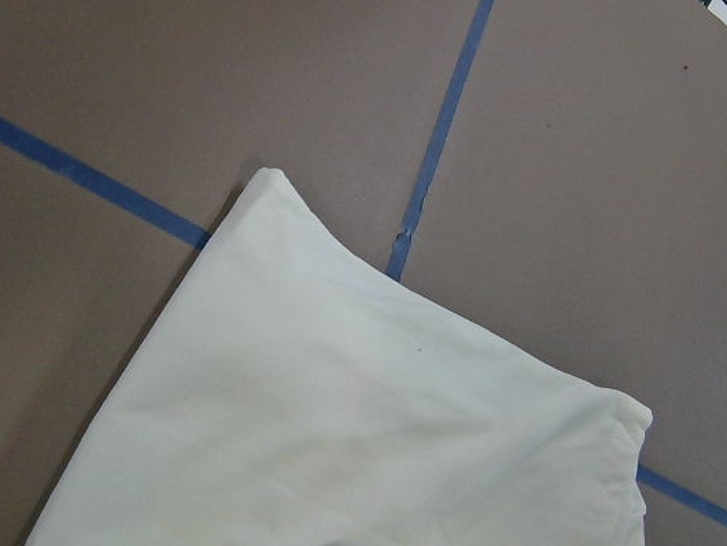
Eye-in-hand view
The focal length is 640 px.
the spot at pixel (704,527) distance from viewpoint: 0.428 m
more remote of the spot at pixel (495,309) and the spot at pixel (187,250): the spot at pixel (495,309)
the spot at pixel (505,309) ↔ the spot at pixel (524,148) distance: 0.110 m
